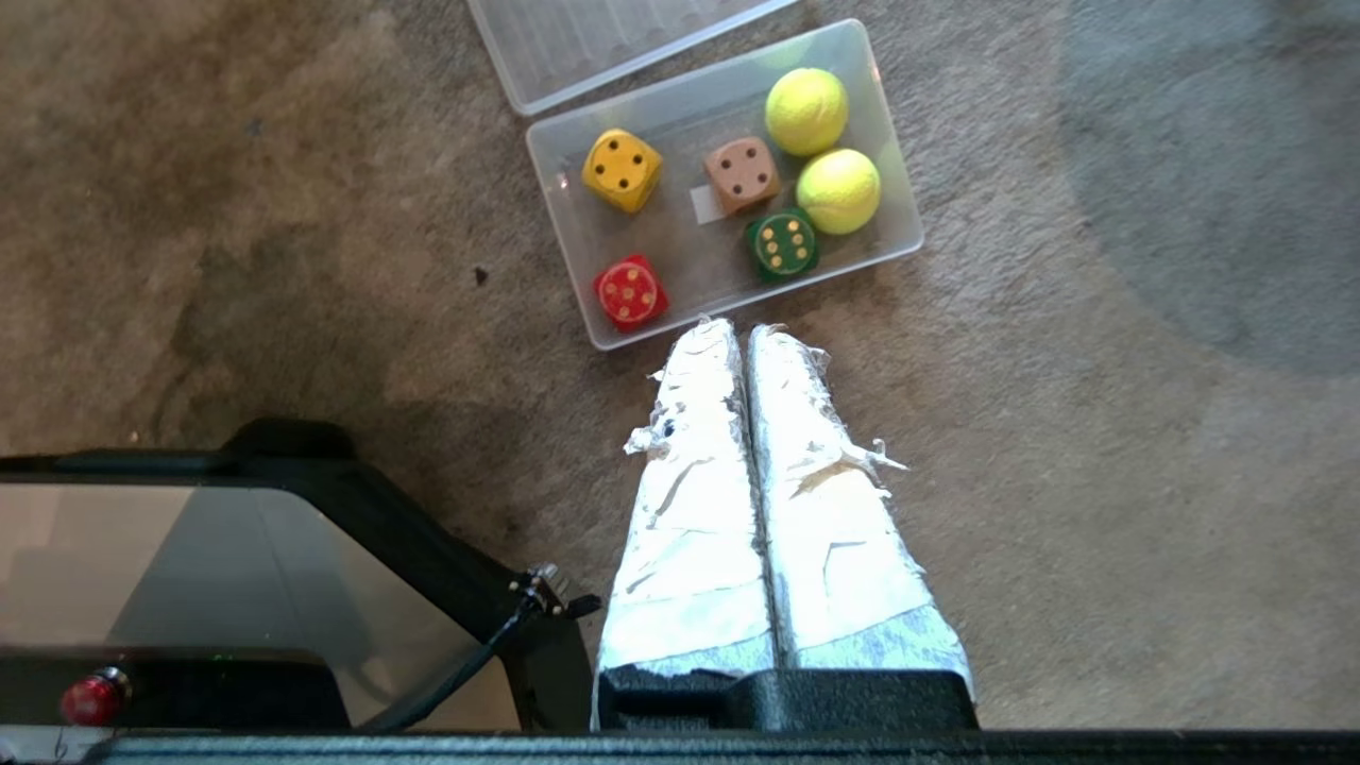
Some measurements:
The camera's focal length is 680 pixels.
Question: From the camera's view, is it untrue that the green die at column 781, row 237 is not to the right of the lid?
Answer: yes

Question: To slide the lid until it touches the green die at column 781, row 237, which way, right or left, must the lid be pushed as seen in the image?
Answer: right

Question: If fog creeps into the image from the bottom edge, which of the yellow die at column 621, row 171 or the lid is swallowed first?
Answer: the yellow die

